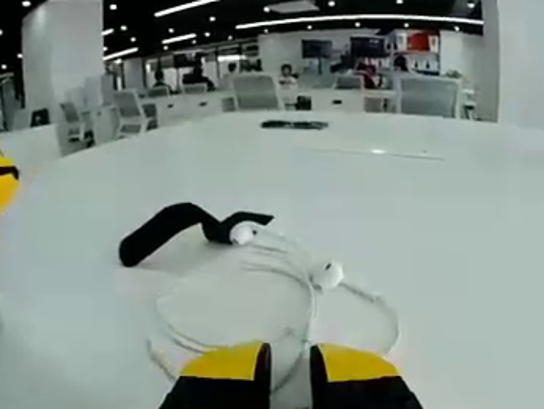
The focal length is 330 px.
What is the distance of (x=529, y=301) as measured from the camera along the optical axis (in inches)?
5.36

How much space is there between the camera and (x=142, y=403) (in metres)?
0.10

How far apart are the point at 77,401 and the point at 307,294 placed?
12.4 centimetres

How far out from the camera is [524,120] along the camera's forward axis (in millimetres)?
1947

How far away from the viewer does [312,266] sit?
0.638ft

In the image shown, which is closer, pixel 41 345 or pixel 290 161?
pixel 41 345

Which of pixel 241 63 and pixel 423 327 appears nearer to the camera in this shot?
pixel 423 327

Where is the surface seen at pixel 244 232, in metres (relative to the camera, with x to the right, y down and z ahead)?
(-0.018, 0.018, 0.222)

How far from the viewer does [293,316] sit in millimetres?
153

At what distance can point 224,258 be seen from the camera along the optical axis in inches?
8.25

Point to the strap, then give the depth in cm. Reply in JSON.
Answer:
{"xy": [175, 230], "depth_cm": 20.1}

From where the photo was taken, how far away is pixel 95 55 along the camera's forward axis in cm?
408.6

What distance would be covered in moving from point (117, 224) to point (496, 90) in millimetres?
2721

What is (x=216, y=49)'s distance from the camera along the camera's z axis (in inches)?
194.77

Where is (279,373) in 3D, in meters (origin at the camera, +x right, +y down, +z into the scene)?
(0.002, 0.067, 0.120)

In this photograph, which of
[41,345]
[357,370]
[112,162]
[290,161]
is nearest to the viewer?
[357,370]

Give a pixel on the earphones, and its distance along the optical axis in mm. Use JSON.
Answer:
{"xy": [327, 276], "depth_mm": 168}

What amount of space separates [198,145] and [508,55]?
2.49 meters

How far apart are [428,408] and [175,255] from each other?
0.576 ft
